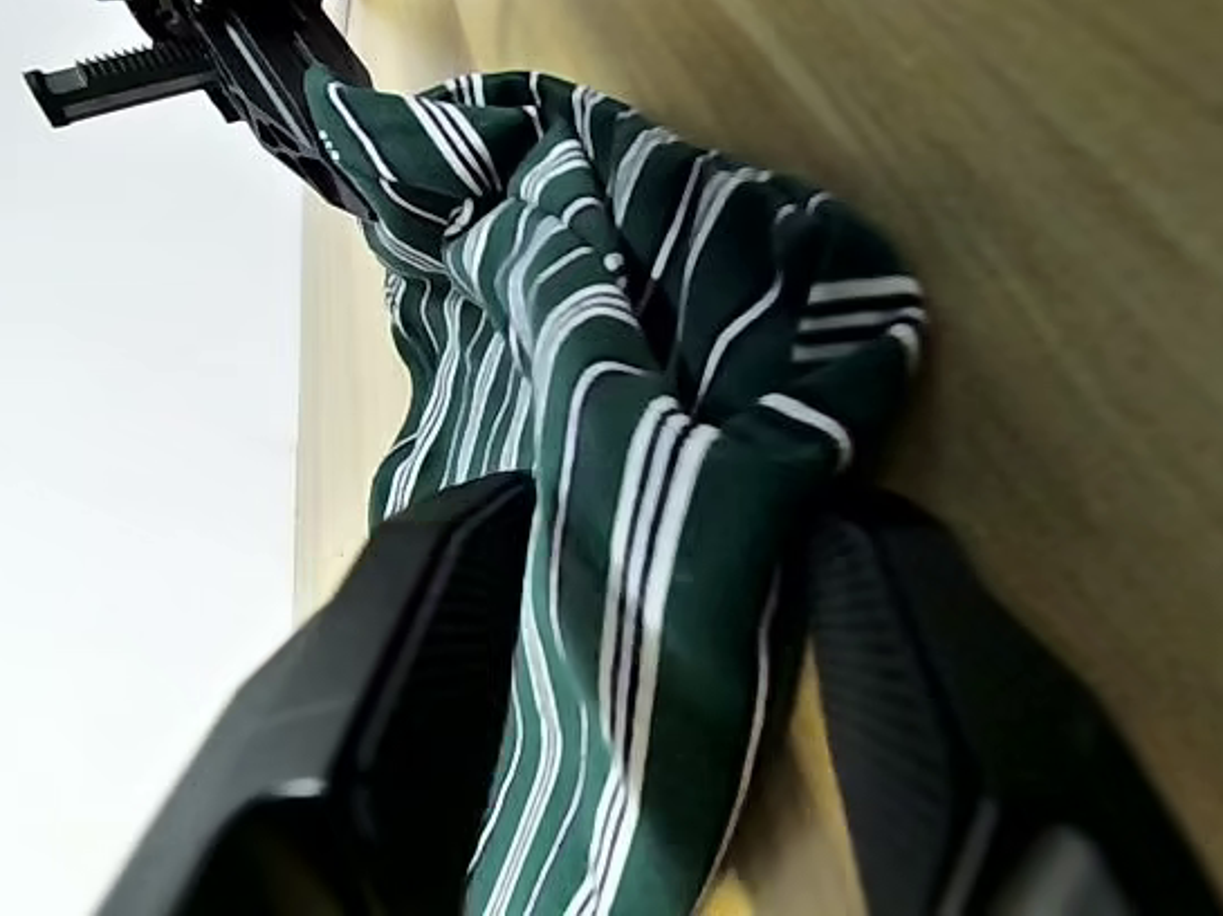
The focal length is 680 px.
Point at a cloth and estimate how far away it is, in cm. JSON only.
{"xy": [654, 510], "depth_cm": 9.2}
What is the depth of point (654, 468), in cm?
9.3
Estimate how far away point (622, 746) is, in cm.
10.2
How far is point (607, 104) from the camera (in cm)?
13.9
